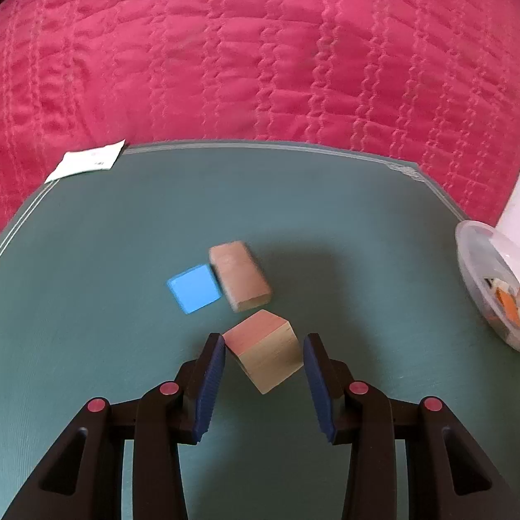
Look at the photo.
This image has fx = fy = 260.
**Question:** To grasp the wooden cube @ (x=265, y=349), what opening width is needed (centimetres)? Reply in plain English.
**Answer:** The width across the wooden cube @ (x=265, y=349) works out to 3.1 centimetres.

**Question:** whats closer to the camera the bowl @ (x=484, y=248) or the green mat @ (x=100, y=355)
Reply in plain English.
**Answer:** Of the two, the bowl @ (x=484, y=248) and the green mat @ (x=100, y=355), the one nearest the camera is the green mat.

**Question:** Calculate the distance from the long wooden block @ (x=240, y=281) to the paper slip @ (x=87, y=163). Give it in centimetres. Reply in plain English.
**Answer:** Measured point to point, the long wooden block @ (x=240, y=281) and the paper slip @ (x=87, y=163) are 38.7 centimetres apart.

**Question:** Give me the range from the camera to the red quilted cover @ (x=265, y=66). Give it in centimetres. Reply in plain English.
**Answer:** The red quilted cover @ (x=265, y=66) lies at roughly 34.3 centimetres from the camera.

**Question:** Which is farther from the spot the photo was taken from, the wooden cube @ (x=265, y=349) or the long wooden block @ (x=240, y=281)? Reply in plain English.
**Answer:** Of the pair the wooden cube @ (x=265, y=349) and the long wooden block @ (x=240, y=281), the one farther out is the long wooden block.

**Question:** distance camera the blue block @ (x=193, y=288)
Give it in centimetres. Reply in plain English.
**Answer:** Seen from the camera, the blue block @ (x=193, y=288) lies at a depth of 17.7 centimetres.

